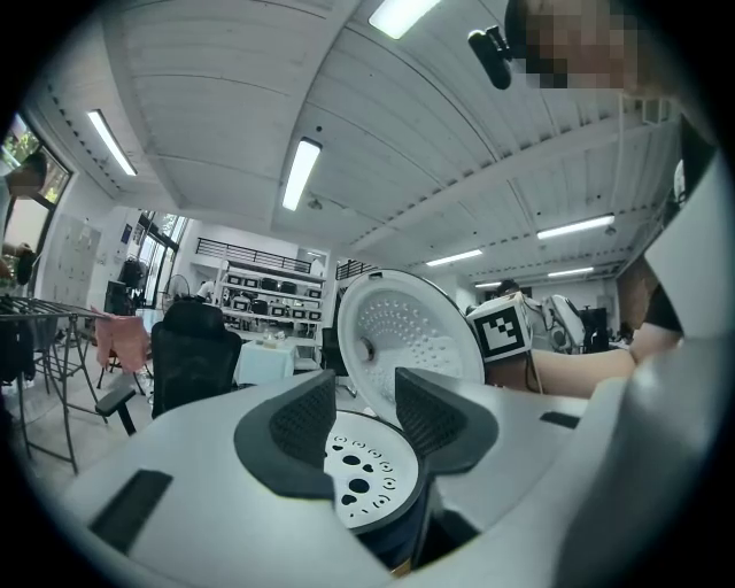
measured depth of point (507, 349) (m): 0.17
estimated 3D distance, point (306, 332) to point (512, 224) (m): 6.74
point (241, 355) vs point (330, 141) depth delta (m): 0.38
